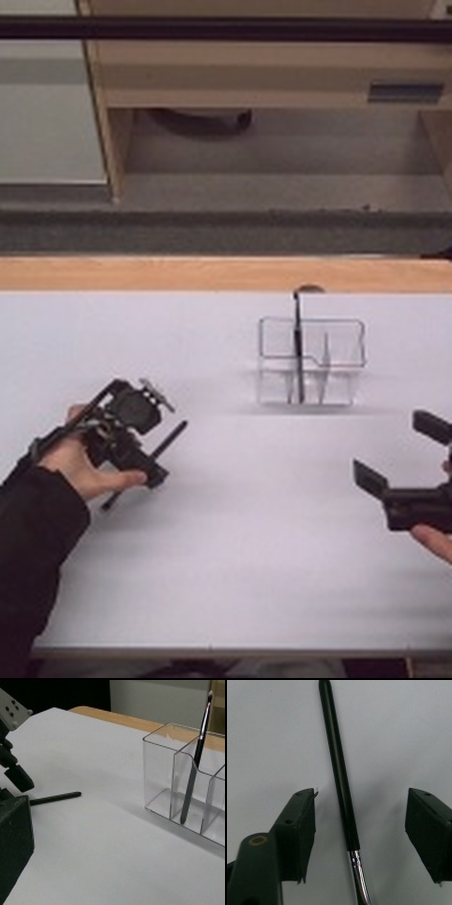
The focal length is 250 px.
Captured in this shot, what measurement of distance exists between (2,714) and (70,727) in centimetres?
32.4

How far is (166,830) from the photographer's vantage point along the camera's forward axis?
298 millimetres

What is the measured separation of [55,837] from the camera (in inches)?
12.03

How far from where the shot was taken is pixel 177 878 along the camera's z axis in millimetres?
244

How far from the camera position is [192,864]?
255 mm

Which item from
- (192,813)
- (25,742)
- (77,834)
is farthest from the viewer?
(25,742)

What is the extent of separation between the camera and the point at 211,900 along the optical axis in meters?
0.223

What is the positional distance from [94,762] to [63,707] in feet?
4.297

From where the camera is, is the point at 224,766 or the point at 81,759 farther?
the point at 81,759

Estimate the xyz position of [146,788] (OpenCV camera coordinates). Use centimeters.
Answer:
(4.3, -0.4, 31.1)

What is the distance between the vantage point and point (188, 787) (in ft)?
0.850

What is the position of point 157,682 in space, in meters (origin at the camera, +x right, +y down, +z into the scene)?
(0.284, -0.697, 1.554)

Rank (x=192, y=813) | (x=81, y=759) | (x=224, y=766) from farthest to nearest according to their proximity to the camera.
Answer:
1. (x=81, y=759)
2. (x=192, y=813)
3. (x=224, y=766)

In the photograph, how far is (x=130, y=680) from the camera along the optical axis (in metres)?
1.667

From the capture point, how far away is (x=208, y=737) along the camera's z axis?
0.275m

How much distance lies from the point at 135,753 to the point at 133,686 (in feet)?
4.557

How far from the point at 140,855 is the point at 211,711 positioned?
1.407m

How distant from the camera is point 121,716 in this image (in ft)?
2.188

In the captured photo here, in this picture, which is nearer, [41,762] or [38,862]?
[38,862]

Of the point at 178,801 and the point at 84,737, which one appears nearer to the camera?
the point at 178,801

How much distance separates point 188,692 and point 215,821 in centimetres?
140.1

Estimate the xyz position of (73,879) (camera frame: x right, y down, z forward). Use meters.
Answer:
(-0.039, 0.088, 0.255)

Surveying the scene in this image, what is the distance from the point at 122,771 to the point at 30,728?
308 mm
